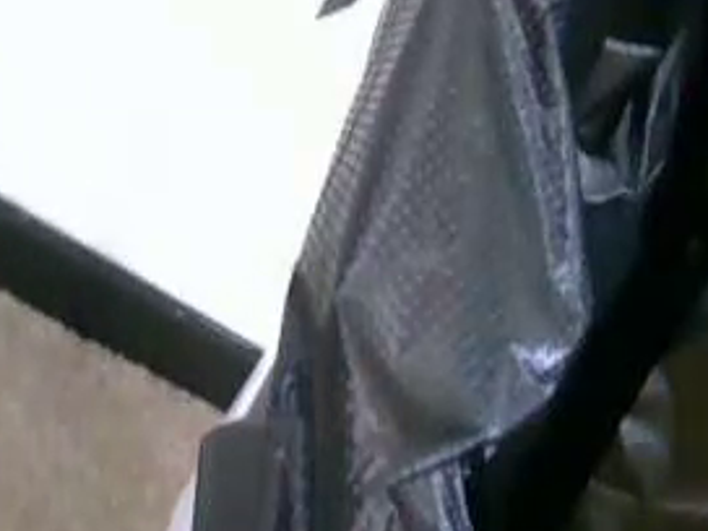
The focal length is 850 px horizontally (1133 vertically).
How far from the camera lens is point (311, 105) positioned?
0.441 meters

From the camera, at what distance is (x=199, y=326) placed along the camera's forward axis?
0.532 metres

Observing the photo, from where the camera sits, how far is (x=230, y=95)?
0.434 m

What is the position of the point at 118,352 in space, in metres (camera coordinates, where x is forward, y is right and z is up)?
(0.537, -0.154, -0.043)

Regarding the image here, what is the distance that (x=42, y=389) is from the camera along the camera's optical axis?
1.606 ft

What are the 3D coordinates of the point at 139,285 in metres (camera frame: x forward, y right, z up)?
(0.509, -0.132, -0.009)

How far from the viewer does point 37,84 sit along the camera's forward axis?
425 mm

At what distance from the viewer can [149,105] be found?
43.6cm

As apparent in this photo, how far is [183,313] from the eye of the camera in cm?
52.5

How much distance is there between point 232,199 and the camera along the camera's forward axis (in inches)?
18.65

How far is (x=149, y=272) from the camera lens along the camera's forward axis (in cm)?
50.5

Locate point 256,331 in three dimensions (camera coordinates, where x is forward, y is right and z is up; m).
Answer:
(0.542, -0.063, -0.033)
